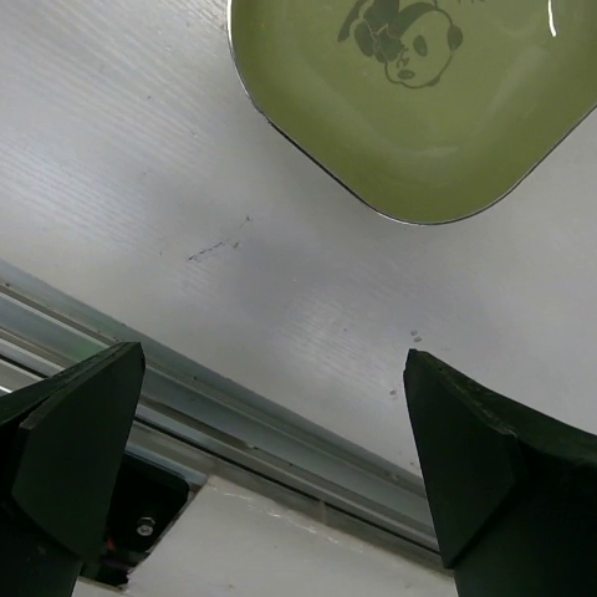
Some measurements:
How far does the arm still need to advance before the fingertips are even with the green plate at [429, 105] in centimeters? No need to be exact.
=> Looks like 13 centimeters.
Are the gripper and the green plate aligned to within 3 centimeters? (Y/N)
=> N
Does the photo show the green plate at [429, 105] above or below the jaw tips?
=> In the photo, the green plate at [429, 105] is above the jaw tips.
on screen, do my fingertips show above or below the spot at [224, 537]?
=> The fingertips appear above the spot at [224, 537] in the shot.
